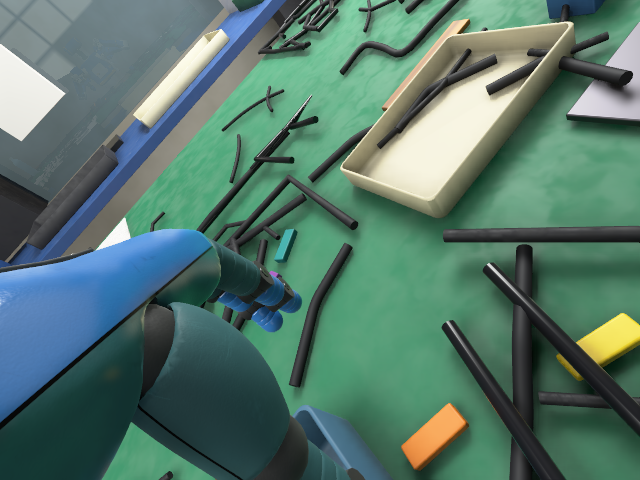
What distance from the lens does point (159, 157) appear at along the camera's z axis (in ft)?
10.247

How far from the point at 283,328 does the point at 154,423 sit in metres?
0.337

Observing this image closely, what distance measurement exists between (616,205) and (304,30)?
90.2 centimetres

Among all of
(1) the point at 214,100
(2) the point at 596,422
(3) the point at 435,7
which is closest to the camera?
(2) the point at 596,422

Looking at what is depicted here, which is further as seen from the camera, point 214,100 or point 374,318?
point 214,100

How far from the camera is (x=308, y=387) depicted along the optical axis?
34.3 centimetres

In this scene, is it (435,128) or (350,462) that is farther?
(435,128)

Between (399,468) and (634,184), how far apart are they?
28.2 centimetres

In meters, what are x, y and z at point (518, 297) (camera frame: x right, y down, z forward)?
(0.144, 0.042, 0.253)

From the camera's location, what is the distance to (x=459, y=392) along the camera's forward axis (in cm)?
26.2

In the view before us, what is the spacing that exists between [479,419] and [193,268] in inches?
9.35

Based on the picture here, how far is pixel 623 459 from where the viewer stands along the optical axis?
196 millimetres

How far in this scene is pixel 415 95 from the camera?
0.474m

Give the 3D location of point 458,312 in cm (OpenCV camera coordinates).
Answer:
(11.8, 6.2, 29.6)

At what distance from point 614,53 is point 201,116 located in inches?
130.05

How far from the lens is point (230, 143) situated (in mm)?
845

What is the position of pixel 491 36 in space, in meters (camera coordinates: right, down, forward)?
(0.209, -0.248, 0.424)

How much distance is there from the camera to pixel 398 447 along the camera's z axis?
267 millimetres

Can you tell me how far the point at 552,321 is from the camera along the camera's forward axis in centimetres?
23.3

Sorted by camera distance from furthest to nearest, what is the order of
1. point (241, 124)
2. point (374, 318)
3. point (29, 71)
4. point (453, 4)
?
point (29, 71) > point (241, 124) > point (453, 4) > point (374, 318)

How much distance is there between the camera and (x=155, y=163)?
3.124 metres

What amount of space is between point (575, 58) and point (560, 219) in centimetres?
20.6

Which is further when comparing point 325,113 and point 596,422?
point 325,113
